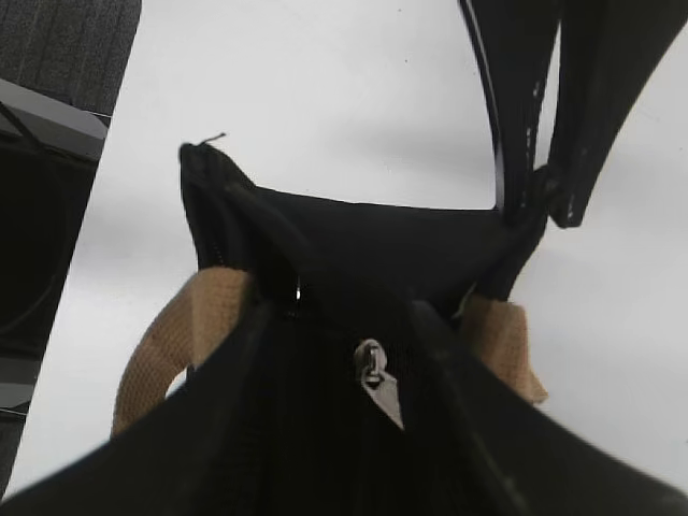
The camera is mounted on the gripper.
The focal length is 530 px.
Operator: Could you estimate how far the spot at pixel x=356, y=160 is from the camera?
A) 33.6 cm
B) 16.3 cm
Robot: A) 33.6 cm
Operator: Could you work out the distance between the spot at pixel x=209, y=99 and the spot at pixel x=86, y=325?
A) 31.9 cm
B) 15.7 cm
Robot: B) 15.7 cm
Operator: Give me the range from the camera to the spot at pixel x=410, y=367.
A) 10.9 cm
B) 39.8 cm
C) 20.8 cm
Robot: A) 10.9 cm
